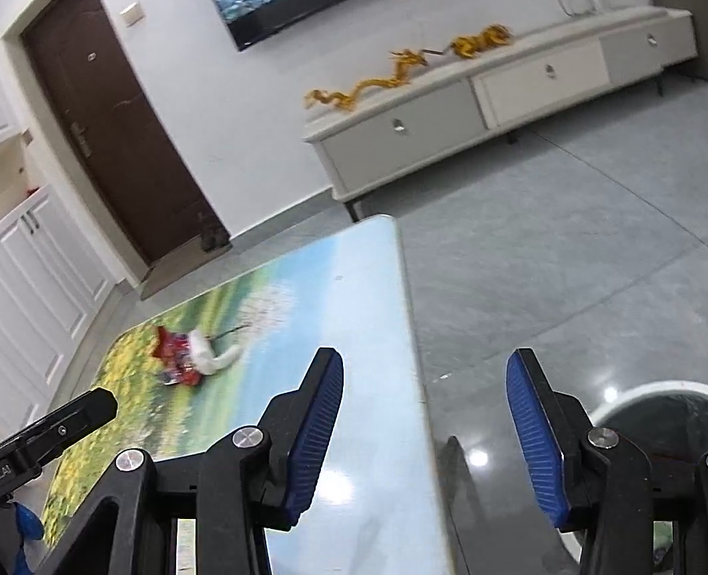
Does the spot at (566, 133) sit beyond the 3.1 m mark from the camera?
no
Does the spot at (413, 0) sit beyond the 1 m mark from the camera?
yes
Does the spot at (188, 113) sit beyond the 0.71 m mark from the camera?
yes
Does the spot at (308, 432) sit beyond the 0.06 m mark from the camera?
yes
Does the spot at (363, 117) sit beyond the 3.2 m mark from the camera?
no
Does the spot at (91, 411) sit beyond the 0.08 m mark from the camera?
yes
